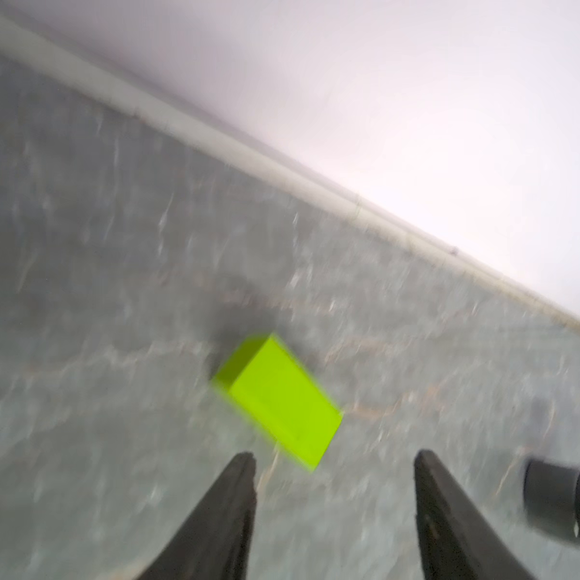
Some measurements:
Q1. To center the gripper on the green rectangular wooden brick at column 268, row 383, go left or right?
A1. left

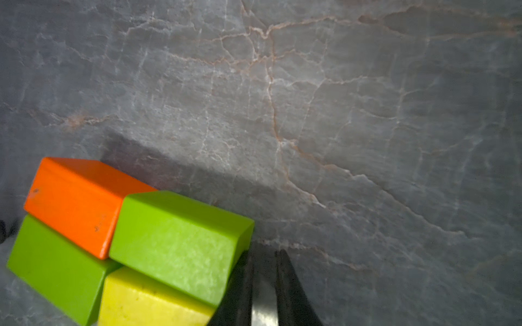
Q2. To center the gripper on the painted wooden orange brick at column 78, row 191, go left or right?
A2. left

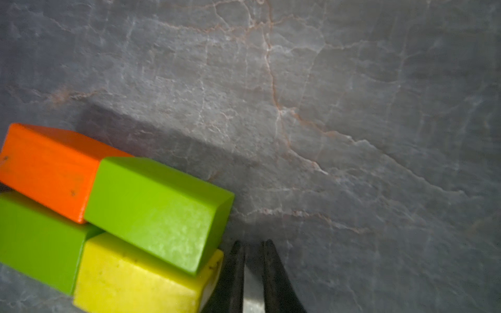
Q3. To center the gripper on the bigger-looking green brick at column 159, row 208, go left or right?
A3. left

